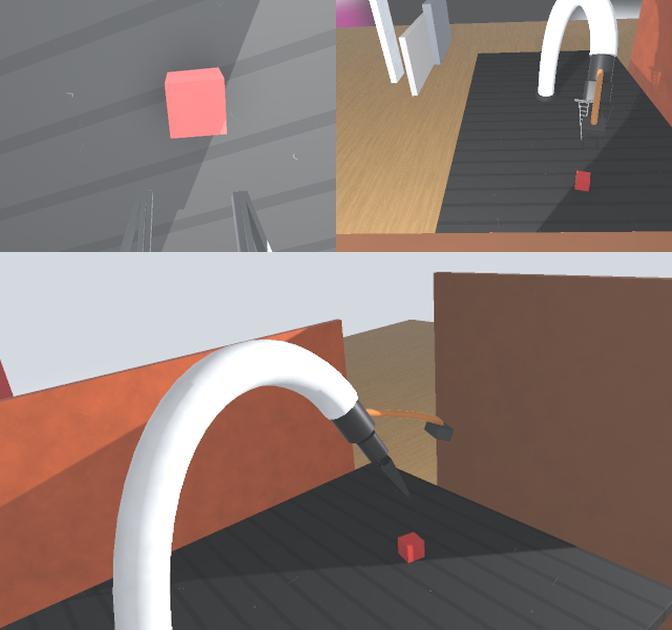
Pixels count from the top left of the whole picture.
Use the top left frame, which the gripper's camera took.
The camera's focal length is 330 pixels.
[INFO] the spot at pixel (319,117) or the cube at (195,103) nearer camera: the cube at (195,103)
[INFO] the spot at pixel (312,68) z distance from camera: 24.2cm
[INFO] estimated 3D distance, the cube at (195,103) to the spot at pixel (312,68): 9.6cm
